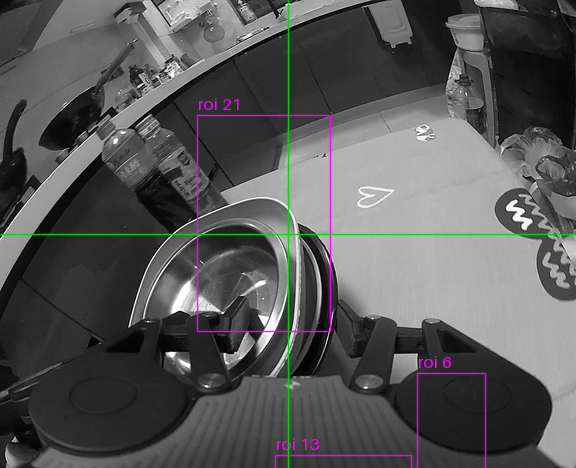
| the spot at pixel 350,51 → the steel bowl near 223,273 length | 62 in |
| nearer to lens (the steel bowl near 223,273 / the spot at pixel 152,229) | The steel bowl near 223,273 |
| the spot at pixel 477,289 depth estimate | 8 in |
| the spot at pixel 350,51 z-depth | 49 in |
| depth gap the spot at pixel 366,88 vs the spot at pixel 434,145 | 43 in |
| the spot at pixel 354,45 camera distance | 48 in |
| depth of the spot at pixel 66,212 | 16 in |
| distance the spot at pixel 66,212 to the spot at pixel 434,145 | 26 in |
